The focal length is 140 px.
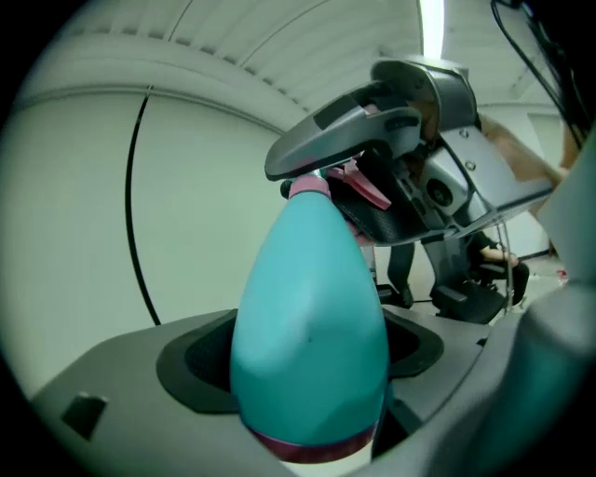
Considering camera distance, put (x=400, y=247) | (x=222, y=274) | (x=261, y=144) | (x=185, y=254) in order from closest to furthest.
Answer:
(x=185, y=254) → (x=222, y=274) → (x=400, y=247) → (x=261, y=144)

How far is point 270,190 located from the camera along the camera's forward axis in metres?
1.363

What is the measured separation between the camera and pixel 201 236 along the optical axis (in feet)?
2.705

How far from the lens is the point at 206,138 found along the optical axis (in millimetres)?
866

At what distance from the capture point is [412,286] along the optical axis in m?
1.546

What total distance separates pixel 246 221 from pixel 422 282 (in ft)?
7.125

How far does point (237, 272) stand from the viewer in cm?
99.1

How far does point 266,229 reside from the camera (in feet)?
4.151

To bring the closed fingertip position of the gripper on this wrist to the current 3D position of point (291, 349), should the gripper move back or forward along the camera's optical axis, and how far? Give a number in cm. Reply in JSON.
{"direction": "back", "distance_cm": 5.2}

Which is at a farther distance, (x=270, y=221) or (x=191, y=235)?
(x=270, y=221)

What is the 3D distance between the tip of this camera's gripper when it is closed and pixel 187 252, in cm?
96.4

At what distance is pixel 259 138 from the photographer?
4.315 feet

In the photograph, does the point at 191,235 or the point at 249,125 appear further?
the point at 249,125

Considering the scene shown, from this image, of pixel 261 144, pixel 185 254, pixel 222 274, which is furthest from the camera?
pixel 261 144

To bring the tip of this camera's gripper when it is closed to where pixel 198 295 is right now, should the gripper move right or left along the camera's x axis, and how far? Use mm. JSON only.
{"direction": "left", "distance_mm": 669}

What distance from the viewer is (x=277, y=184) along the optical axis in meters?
1.452

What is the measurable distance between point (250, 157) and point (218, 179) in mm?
443

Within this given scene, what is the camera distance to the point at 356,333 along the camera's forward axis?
0.062 metres

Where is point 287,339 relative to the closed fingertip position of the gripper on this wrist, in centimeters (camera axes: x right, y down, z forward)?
(-1.5, -0.5, -5.0)

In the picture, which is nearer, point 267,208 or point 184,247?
point 184,247

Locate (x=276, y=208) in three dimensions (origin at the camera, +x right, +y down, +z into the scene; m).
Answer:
(-0.264, -0.317, 1.395)

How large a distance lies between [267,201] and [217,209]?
50.4cm

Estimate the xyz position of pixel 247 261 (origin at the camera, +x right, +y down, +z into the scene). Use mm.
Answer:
(-436, 174, 1069)

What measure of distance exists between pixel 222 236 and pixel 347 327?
1.063 meters

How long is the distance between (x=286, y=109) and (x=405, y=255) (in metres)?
2.071

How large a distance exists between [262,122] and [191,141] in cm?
91.5

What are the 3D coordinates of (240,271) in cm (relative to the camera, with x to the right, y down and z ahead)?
(-46.9, 24.6, 101.1)
